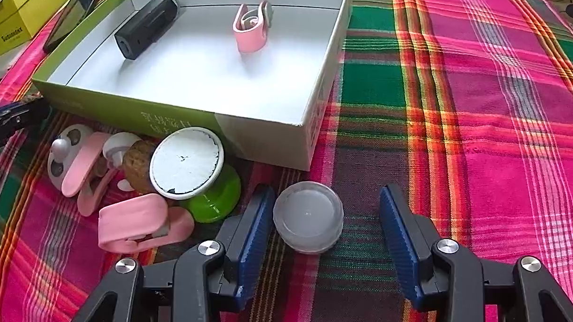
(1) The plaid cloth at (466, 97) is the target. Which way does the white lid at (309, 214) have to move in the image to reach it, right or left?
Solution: right
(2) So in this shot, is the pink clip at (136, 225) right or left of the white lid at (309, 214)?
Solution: left
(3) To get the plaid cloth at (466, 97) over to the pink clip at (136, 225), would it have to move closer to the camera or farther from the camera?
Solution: closer
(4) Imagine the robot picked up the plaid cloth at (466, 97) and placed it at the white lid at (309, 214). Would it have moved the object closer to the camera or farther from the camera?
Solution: closer
